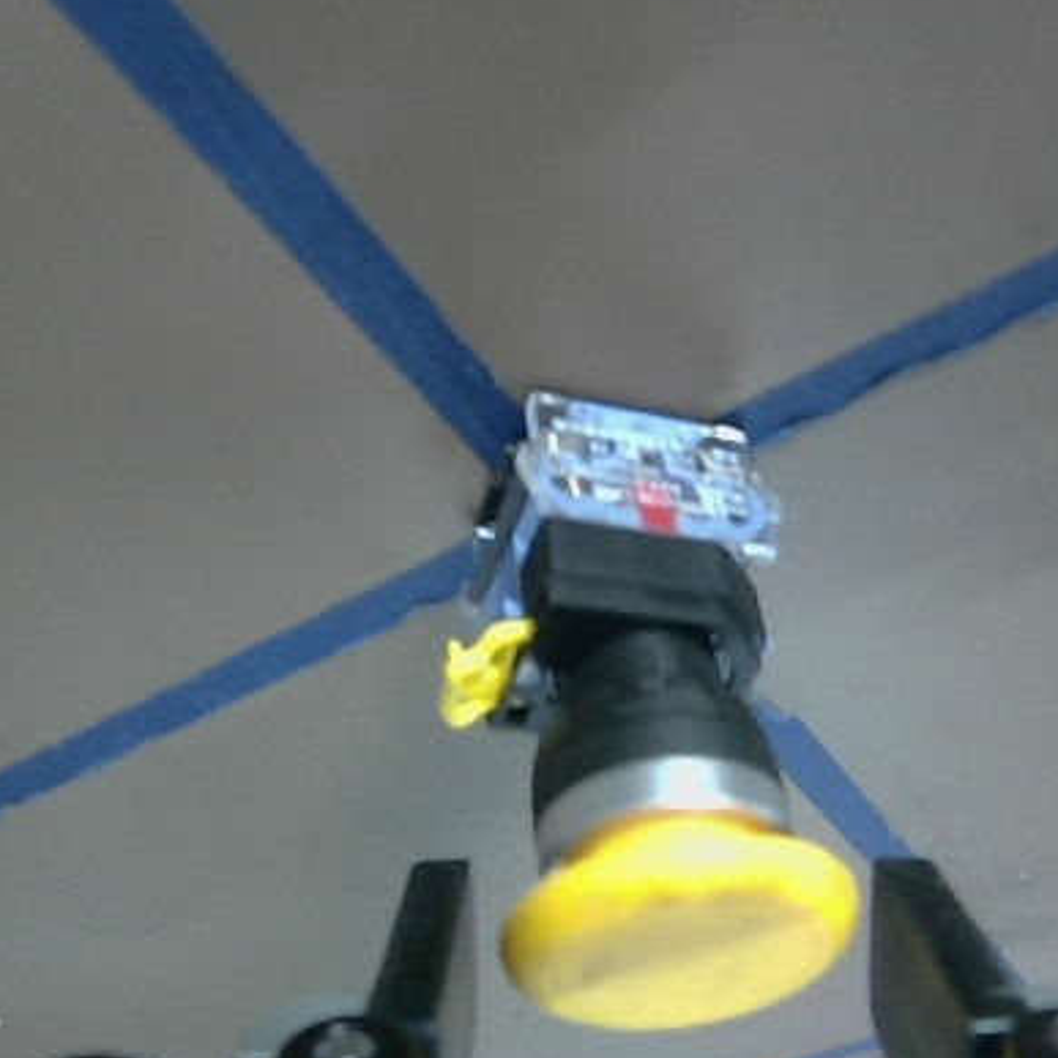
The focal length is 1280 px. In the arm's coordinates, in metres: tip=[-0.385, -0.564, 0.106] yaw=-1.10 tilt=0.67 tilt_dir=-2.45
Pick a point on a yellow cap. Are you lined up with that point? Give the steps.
Yellow cap: pixel (673, 928)
Spot straight below the gripper: (675, 918)
Gap right in the image ≈ -0.001 m
Gap up in the image ≈ 0.007 m
Image right, in the arm's axes = (cos(yaw), sin(yaw)) = (cos(-1.10), sin(-1.10)) = (0.454, -0.891)
Image up, in the arm's axes = (-sin(yaw), cos(yaw)) = (0.891, 0.454)
Move = gap right × image right + gap up × image up = -0.001 × (0.454, -0.891) + 0.007 × (0.891, 0.454) = (0.006, 0.004) m
New position = tip + move = (-0.385, -0.564) + (0.006, 0.004) = (-0.379, -0.560) m
Length of the move = √(0.006² + 0.004²) = 0.007 m
Lined up (within 0.02 m)? 0.007 < 0.02, so yes
